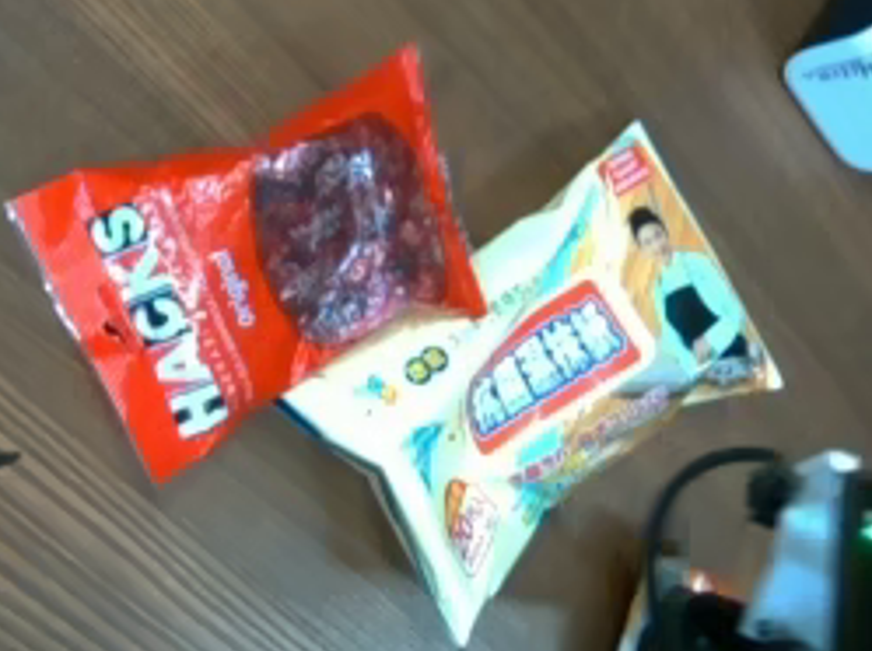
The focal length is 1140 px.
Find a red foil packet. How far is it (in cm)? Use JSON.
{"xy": [225, 257], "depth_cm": 40.8}
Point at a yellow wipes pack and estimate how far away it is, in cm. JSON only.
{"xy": [474, 411], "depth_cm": 46.7}
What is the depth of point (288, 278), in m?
0.42
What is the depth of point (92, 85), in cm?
41.4
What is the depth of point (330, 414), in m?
0.44
